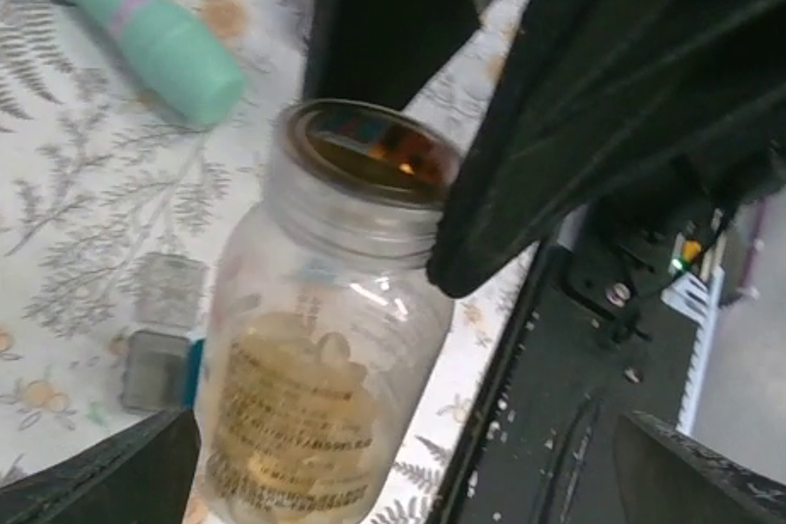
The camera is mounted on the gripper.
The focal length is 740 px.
Q: For alignment with the jar, is a rightward move of the end effector required?
A: nope
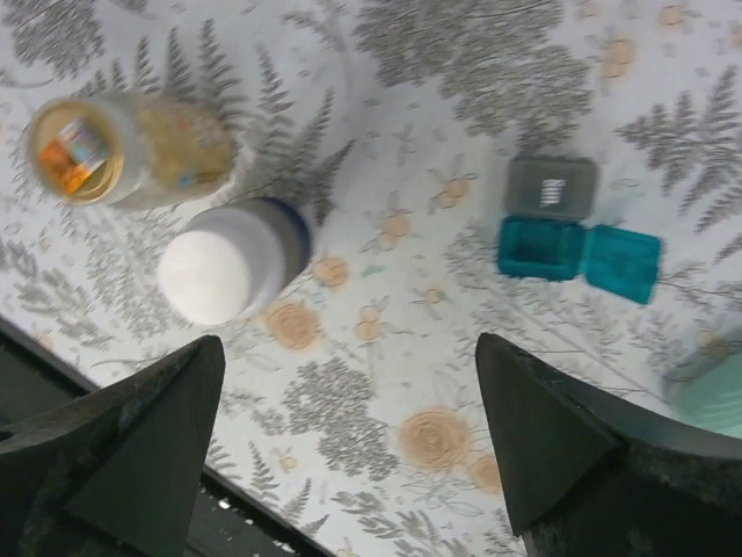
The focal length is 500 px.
Q: For alignment with the grey cube, is a rightward move of the end effector required?
A: yep
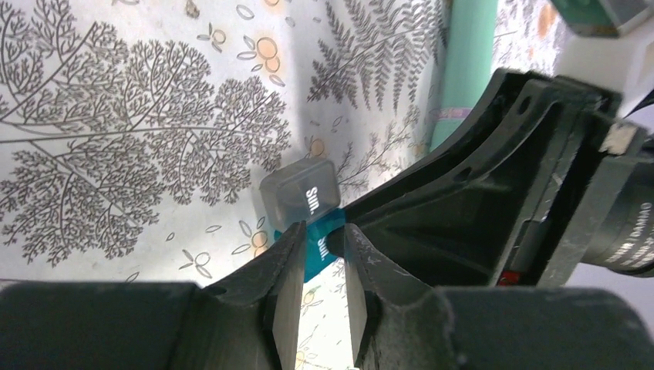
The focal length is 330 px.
Q: For alignment with the grey cube box seen at (301, 194), is a rightward move of the end effector required?
A: nope
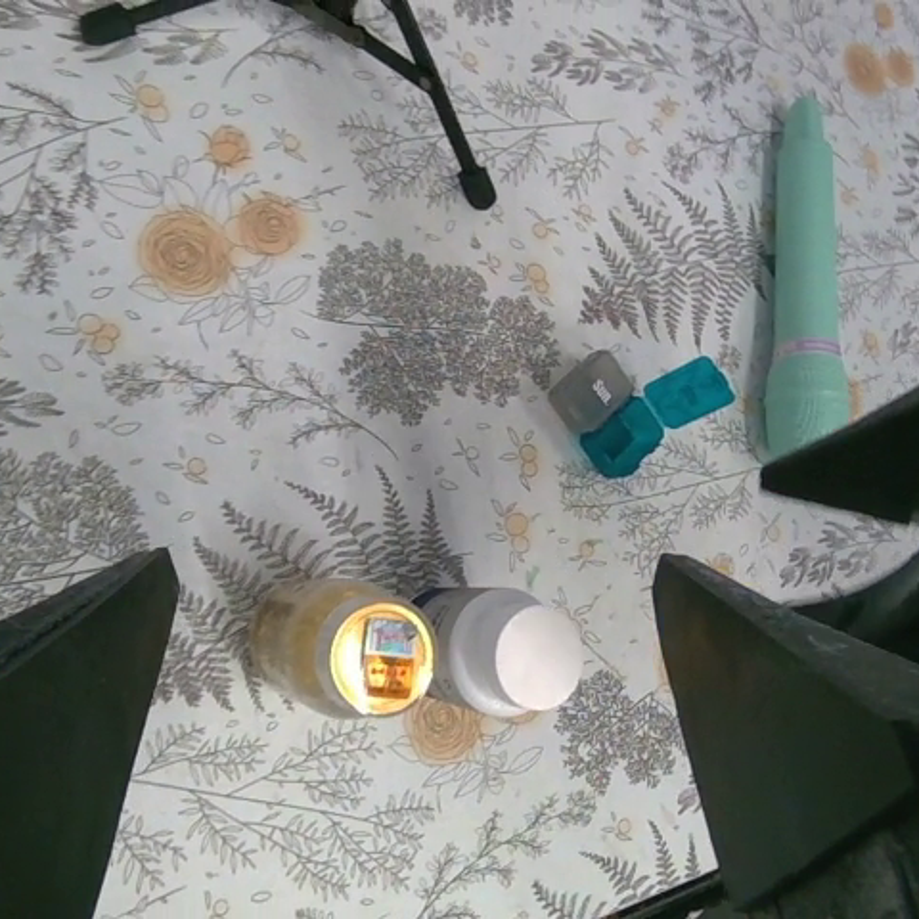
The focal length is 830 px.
Q: For alignment with the grey cube, is a rightward move of the end effector required?
A: yep
